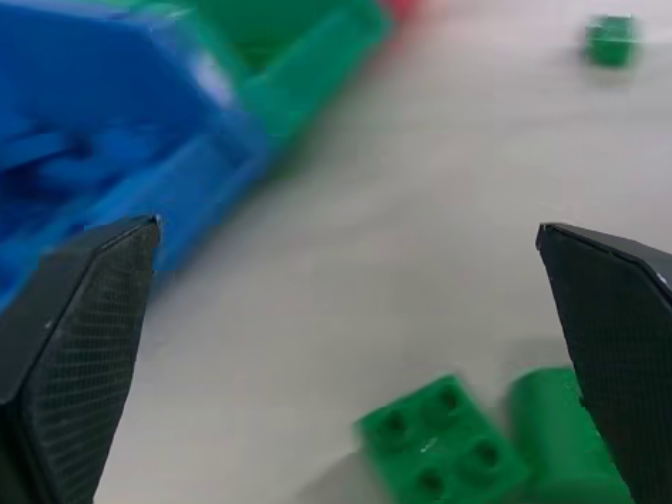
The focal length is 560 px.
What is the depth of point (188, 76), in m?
0.203
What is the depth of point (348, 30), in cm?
27.6
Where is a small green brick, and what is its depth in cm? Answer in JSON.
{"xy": [611, 34], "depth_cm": 29.5}
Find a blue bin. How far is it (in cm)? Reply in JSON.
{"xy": [24, 120], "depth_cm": 27.0}
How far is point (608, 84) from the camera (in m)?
0.286
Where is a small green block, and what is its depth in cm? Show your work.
Pixel: (452, 473)
Edge pixels: (389, 489), (498, 430)
Apparent span = sqrt((498 - 389)^2 + (489 - 430)^2) = 124 px
True span: about 3.2 cm
Distance = focal length * true span / apparent span = 560 * 3.2 / 124 = 14.5 cm
